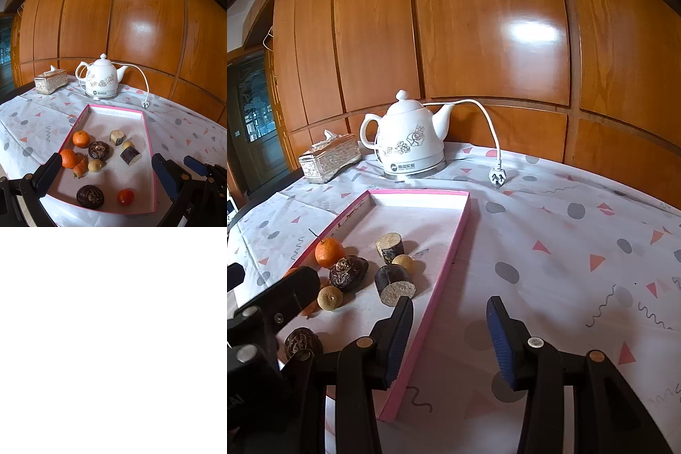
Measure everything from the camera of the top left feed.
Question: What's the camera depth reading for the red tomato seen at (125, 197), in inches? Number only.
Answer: 5.1

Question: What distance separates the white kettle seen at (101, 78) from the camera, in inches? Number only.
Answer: 16.2

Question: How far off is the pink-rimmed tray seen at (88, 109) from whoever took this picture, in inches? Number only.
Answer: 14.0

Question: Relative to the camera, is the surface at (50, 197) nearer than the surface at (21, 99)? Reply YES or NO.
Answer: YES

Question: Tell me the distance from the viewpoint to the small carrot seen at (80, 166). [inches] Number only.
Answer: 6.8

